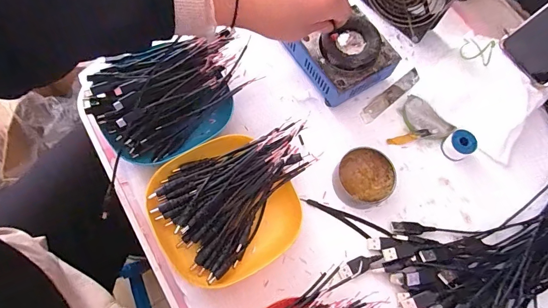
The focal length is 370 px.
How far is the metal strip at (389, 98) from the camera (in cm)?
46.2
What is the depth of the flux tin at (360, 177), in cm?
40.7
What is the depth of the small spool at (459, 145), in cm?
42.9
